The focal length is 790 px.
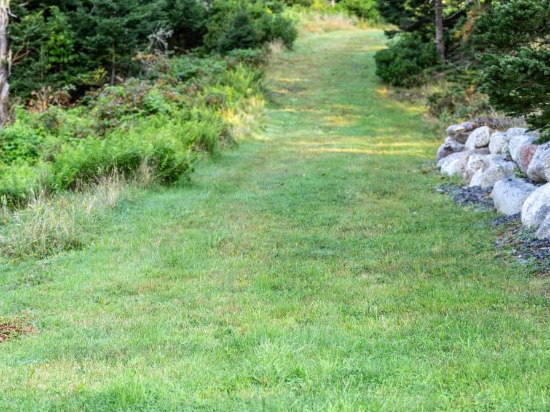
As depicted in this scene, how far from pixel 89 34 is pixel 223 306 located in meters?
17.6

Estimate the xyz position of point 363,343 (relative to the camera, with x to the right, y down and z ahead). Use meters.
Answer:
(0.63, 0.98, 5.62)

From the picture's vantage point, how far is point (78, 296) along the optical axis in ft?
23.7

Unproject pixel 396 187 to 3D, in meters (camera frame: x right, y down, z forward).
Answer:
(1.90, -0.29, 12.34)

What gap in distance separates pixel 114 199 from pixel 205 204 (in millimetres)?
1303

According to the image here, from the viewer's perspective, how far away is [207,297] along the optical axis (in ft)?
23.1

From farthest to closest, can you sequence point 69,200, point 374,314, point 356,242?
point 69,200, point 356,242, point 374,314

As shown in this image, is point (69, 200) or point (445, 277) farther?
point (69, 200)

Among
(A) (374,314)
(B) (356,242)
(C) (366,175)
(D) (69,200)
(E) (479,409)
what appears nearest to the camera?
(E) (479,409)

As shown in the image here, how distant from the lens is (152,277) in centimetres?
784

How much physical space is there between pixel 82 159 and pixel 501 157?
655 cm

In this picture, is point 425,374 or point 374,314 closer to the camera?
point 425,374

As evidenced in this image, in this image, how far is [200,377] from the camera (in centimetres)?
503

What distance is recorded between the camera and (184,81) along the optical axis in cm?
2163

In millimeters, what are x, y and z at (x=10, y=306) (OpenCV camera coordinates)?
(-2370, 904, 6998)

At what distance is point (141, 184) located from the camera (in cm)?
1226

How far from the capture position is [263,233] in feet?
31.3

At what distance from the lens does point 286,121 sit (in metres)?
19.9

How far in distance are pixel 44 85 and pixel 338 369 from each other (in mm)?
18240

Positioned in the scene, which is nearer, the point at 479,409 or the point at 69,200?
the point at 479,409

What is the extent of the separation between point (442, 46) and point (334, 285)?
56.8 ft

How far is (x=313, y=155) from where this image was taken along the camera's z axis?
15.6 metres

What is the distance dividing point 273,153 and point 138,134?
295cm
